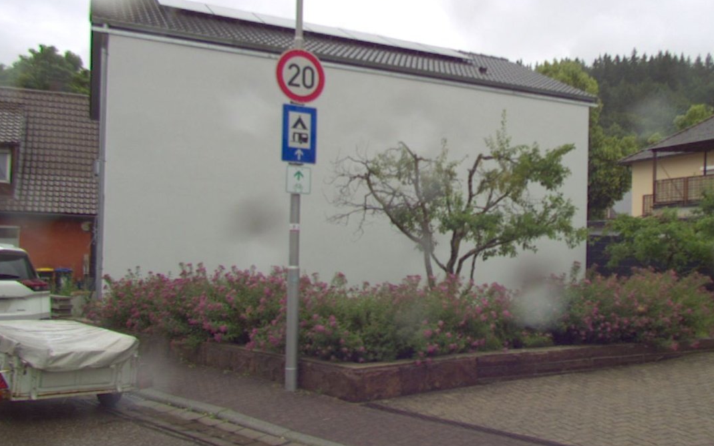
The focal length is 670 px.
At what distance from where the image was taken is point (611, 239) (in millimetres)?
15877

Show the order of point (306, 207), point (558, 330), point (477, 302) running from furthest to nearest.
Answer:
point (306, 207), point (558, 330), point (477, 302)

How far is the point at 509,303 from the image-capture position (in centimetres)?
761

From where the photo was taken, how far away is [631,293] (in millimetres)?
8272

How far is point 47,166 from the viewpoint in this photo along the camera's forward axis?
1056 inches

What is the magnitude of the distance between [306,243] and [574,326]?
658 cm

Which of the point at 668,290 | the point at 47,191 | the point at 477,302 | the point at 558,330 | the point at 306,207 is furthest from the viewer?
the point at 47,191

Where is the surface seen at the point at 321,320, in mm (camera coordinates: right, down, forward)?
(-352, 987, 6989)

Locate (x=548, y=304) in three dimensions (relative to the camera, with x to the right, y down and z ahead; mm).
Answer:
(2511, 1030, 8459)

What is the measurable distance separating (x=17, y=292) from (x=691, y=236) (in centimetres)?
1353

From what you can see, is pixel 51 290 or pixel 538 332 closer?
pixel 538 332

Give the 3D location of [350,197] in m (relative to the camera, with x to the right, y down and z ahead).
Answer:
(-0.09, -0.43, 11.78)

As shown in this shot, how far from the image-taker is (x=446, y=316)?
7.41 meters

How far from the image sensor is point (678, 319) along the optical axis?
28.6 ft

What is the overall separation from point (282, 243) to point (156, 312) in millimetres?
3952

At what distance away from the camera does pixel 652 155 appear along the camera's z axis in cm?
3365

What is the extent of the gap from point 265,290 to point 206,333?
45.5 inches

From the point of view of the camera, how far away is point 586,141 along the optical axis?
16660 millimetres

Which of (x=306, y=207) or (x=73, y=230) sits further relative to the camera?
(x=73, y=230)

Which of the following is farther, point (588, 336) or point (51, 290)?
point (51, 290)

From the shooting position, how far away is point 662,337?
8.63 meters

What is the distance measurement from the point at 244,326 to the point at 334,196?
5.75 m

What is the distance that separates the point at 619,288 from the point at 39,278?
759 cm
